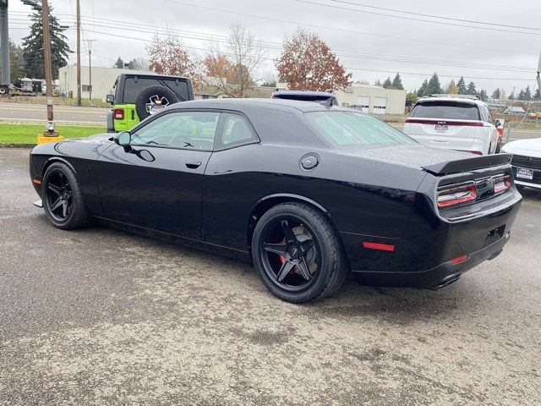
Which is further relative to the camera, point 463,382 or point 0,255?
point 0,255

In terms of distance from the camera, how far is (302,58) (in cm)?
3497

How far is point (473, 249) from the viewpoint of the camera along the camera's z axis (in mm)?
3383

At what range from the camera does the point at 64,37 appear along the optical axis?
73875 mm

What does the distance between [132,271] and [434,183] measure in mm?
2549

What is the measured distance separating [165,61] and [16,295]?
134 ft

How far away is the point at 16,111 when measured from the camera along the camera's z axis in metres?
25.8

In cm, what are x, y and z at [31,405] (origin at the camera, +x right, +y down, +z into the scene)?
(-112, 95, 230)

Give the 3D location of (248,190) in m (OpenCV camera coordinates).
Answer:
(-0.17, -0.09, 3.76)

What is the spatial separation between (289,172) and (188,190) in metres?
1.01

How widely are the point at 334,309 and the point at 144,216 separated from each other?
200cm

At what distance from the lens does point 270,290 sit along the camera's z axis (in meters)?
3.75

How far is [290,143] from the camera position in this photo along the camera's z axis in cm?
370

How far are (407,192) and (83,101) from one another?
5033cm

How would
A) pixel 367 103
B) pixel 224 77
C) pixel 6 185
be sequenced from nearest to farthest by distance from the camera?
pixel 6 185 → pixel 224 77 → pixel 367 103

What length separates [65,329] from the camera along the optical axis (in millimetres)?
3057

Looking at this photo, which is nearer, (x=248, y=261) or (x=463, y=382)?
(x=463, y=382)

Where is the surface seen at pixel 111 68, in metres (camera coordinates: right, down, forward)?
(-22.54, -18.95, 69.31)

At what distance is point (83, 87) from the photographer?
2702 inches

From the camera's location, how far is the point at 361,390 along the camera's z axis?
2.55 metres

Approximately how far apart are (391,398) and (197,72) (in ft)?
137

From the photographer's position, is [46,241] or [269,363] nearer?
[269,363]

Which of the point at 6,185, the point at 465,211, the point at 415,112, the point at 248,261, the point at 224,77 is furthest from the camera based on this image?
the point at 224,77
